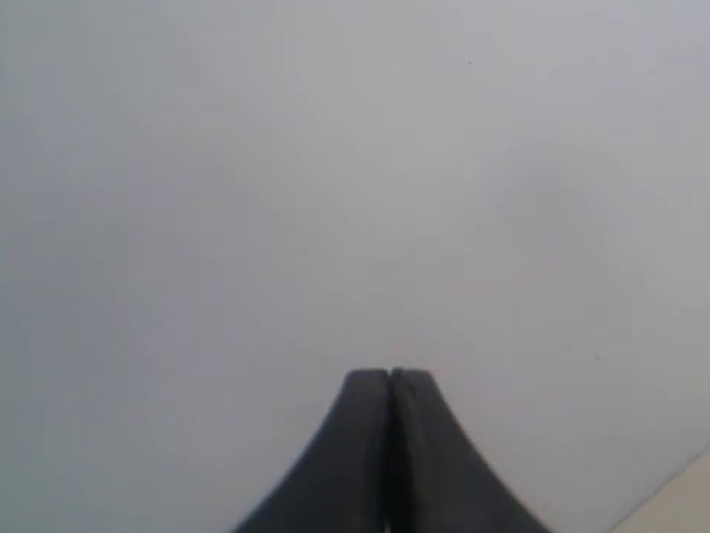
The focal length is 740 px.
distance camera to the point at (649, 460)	84.5 cm.
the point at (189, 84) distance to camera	73.0 cm.
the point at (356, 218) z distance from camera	77.0 cm.
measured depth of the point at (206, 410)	74.1 cm.
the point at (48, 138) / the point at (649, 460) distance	72.1 cm.
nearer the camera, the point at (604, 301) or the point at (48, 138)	The point at (48, 138).
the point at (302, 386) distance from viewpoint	76.2 cm.
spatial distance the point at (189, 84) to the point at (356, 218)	21.3 cm.
